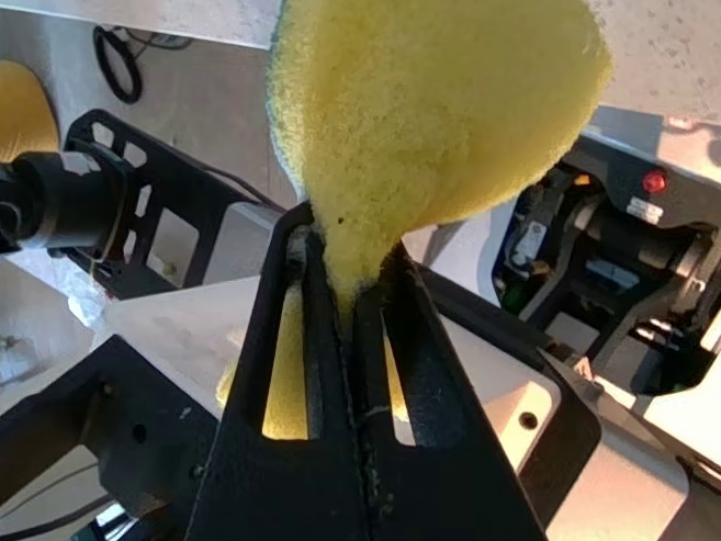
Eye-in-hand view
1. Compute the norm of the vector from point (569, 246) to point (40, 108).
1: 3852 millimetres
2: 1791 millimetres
2
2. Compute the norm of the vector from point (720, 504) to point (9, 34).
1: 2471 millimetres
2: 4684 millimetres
1
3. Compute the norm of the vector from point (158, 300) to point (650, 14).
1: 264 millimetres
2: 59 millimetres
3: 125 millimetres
1
